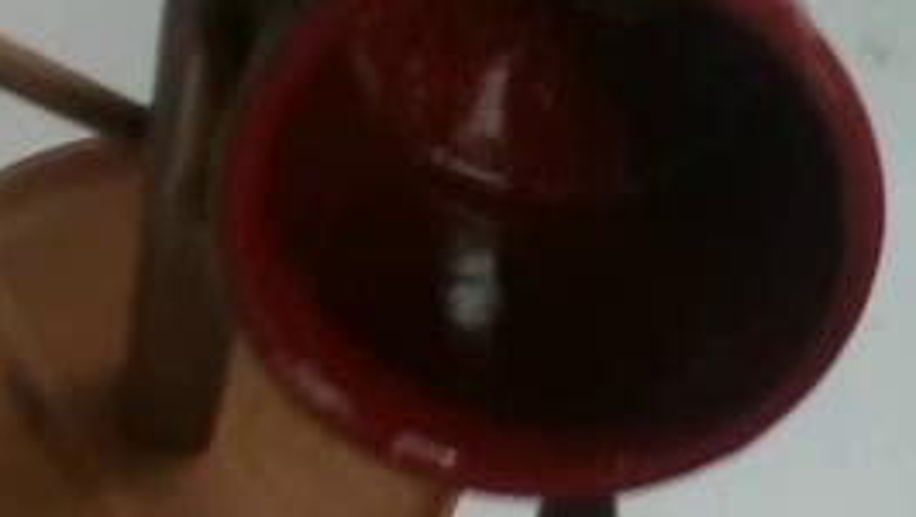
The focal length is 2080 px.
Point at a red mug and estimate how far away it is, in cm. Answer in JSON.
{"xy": [549, 191], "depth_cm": 40.0}
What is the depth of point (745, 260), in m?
0.362
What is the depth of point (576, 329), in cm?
37.0
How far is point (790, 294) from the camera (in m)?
0.337
